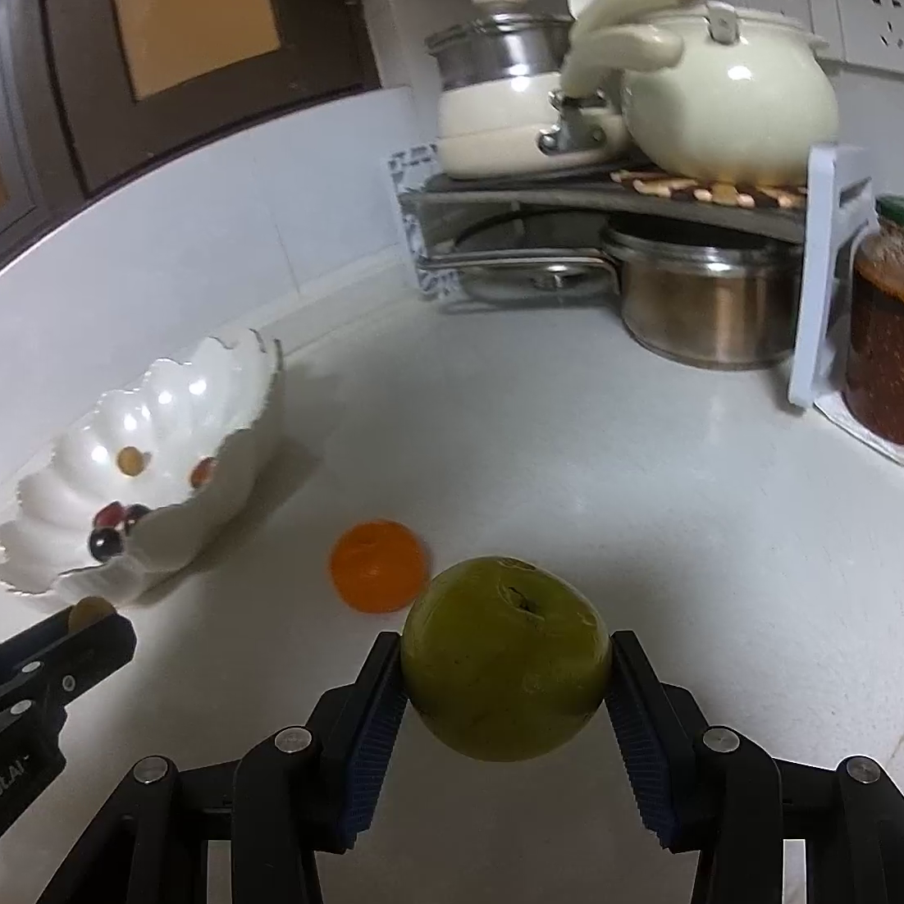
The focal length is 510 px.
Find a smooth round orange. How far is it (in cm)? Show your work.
Pixel: (376, 563)
Edges: (332, 578), (425, 555)
Apparent size = √((425 - 332)² + (578 - 555)²) = 96 px
Real size ≈ 4.4 cm
Distance = focal length × real size / apparent size = 510 × 4.4 / 96 = 23.4 cm
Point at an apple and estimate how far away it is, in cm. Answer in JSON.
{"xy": [504, 651], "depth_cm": 9.4}
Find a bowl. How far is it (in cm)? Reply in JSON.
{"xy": [212, 403], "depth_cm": 38.0}
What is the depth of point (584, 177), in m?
0.312
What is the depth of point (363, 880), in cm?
14.3
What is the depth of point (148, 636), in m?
0.242
